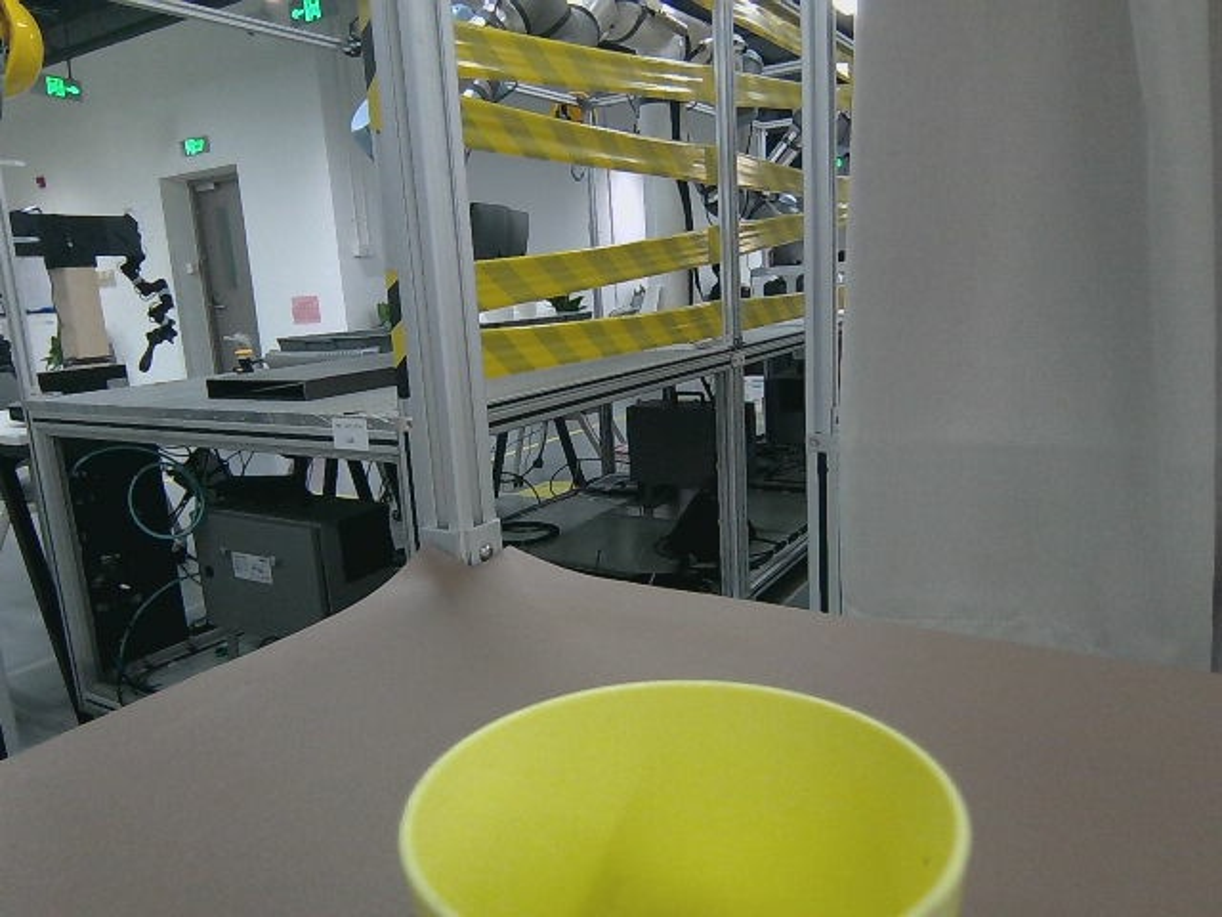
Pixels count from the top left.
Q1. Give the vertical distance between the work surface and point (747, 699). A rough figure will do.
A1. Its height is 3 inches.

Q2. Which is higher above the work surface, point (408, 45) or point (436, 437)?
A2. It's point (408, 45).

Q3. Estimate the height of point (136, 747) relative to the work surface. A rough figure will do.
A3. It's 0 inches up.

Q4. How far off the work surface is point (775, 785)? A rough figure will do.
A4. Its height is 3 inches.

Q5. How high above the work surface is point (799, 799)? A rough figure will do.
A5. It's 3 inches up.

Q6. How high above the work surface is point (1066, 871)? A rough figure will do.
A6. It's 0 inches up.

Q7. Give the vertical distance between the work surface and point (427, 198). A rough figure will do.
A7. Its height is 9 inches.

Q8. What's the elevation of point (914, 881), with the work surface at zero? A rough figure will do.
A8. Its height is 3 inches.

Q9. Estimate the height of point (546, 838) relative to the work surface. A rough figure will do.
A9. It's 3 inches up.

